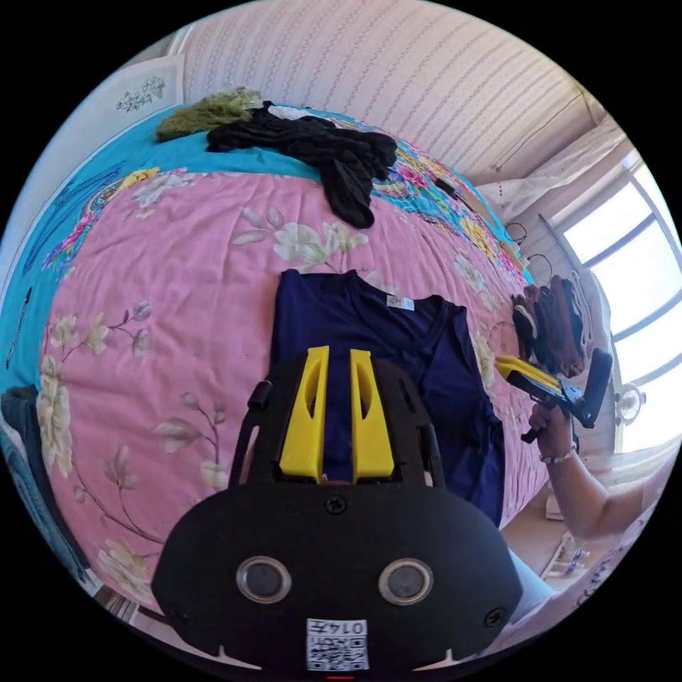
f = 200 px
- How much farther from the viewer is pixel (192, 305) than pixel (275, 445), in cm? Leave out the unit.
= 14.6
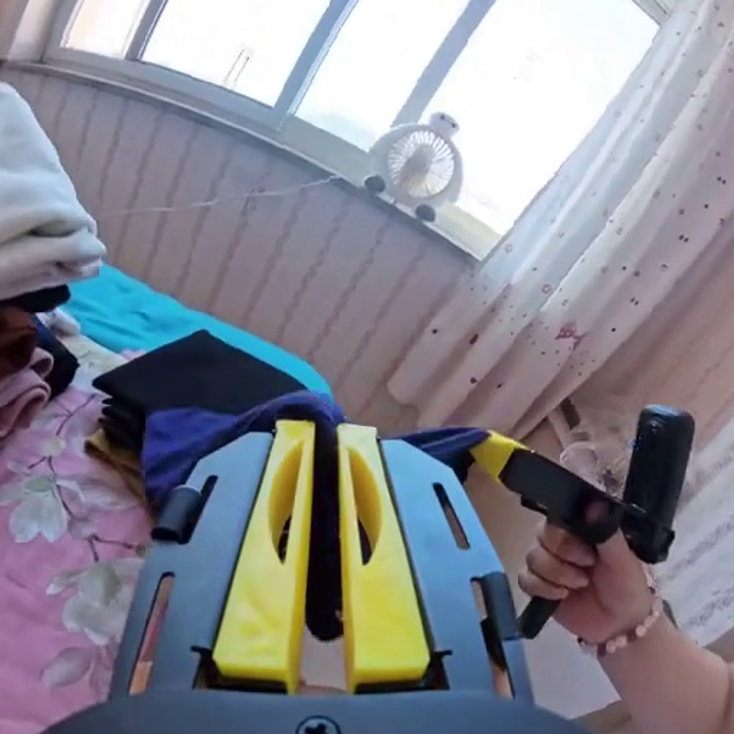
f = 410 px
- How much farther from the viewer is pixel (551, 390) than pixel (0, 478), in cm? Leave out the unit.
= 106.1
